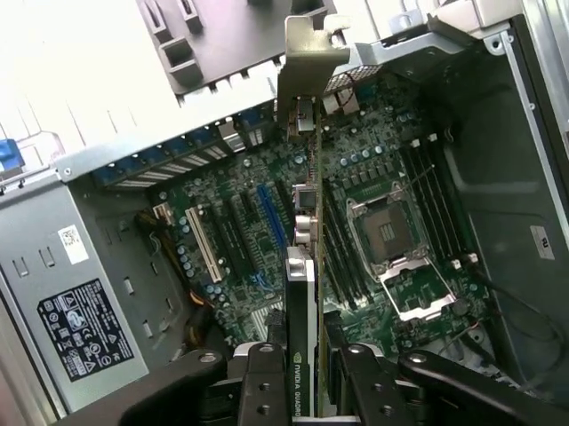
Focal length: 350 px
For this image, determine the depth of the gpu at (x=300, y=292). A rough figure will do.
~14 cm.
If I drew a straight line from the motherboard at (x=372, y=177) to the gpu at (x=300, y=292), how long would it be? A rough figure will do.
~28 cm.
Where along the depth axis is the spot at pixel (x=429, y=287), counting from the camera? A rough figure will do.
~41 cm.
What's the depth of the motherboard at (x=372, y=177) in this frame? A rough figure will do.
~39 cm.
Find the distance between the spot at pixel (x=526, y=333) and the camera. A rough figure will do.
~37 cm.
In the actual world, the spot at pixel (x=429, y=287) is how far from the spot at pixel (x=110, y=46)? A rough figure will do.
~47 cm.
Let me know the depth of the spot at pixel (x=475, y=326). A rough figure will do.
~40 cm.
